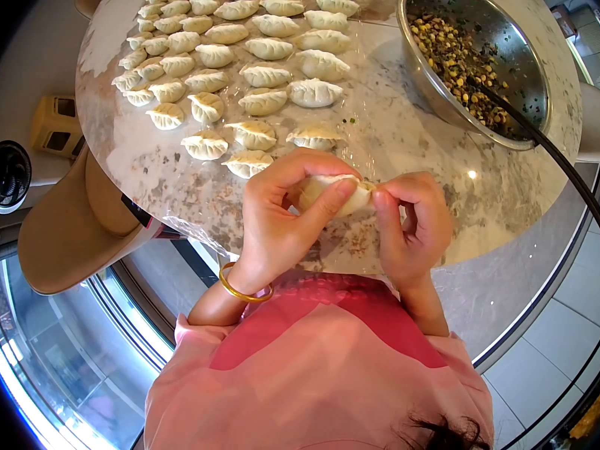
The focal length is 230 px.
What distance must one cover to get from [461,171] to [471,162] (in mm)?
23

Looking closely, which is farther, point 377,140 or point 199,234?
point 199,234

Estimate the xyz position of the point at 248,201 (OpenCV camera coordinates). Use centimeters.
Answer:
(-3.9, -1.7, 17.0)

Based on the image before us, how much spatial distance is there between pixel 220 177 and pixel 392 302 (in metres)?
0.27

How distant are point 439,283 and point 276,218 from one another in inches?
46.32

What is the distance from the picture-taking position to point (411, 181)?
161 millimetres

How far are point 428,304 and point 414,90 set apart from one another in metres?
0.28

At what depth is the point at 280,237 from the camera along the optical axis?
0.566 feet

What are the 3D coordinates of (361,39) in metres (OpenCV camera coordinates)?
(0.079, -0.250, 0.227)

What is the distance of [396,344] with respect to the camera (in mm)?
200

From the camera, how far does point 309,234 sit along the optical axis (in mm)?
171

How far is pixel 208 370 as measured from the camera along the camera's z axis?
0.588 feet

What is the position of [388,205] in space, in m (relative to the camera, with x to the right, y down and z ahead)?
(0.069, -0.015, 0.171)

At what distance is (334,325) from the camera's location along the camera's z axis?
0.717 ft

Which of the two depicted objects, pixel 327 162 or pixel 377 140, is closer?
pixel 327 162

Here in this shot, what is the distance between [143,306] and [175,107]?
1.22m

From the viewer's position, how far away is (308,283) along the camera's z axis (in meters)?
0.31

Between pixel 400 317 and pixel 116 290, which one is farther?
pixel 116 290

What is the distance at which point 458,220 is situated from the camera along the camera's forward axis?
0.856 ft

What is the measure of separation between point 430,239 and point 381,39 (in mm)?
277

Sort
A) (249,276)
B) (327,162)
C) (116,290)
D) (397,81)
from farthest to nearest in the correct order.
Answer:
(116,290) → (397,81) → (249,276) → (327,162)

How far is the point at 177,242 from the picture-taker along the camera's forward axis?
3.442 feet

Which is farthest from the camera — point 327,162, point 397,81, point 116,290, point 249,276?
point 116,290
